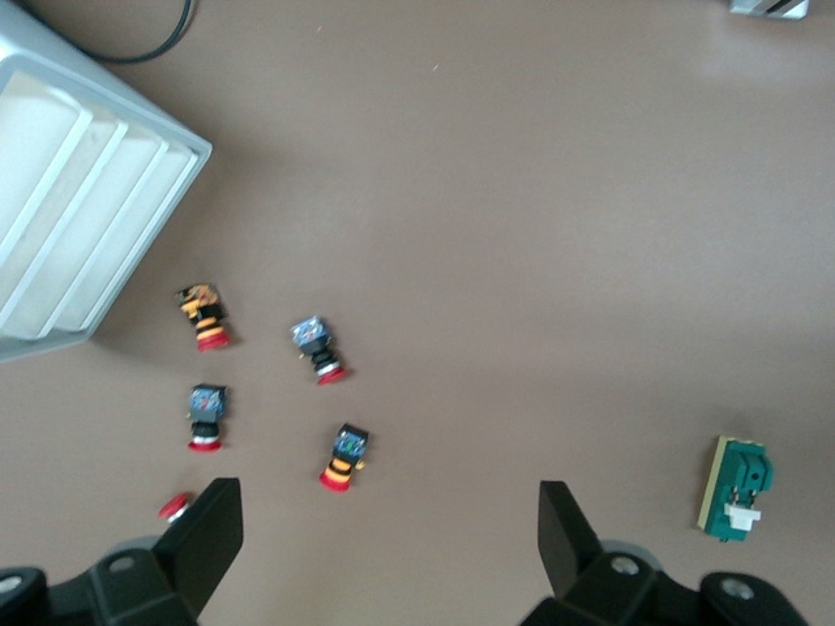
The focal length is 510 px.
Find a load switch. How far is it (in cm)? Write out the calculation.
Pixel: (737, 487)
Endpoints: (722, 540), (750, 441)
Apparent size = √((750 - 722)² + (540 - 441)²) = 103 px
True size ≈ 12.6 cm
Distance from the camera = focal length · true size / apparent size = 510 · 12.6 / 103 = 62.4 cm
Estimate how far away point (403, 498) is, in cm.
63.6
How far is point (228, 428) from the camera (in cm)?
62.7
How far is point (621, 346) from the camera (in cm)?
61.0
